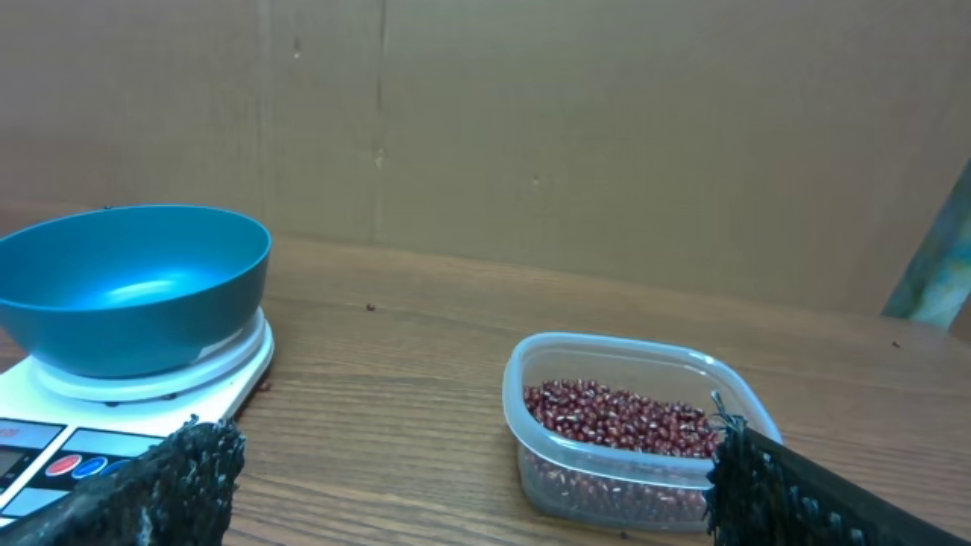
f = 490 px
<question>how far the scale at pixel column 82, row 423 from gripper fingers
A: 12 inches
B: 25 inches
C: 6 inches
D: 50 inches</question>
<answer>A</answer>
<question>What direction, left or right, puts the gripper in line with the blue bowl at pixel column 132, row 279?
A: left
B: right</question>
<answer>A</answer>
<question>Tell me the distance between the camera and the blue bowl at pixel column 132, row 279.
A: 6 inches
B: 15 inches
C: 10 inches</question>
<answer>B</answer>
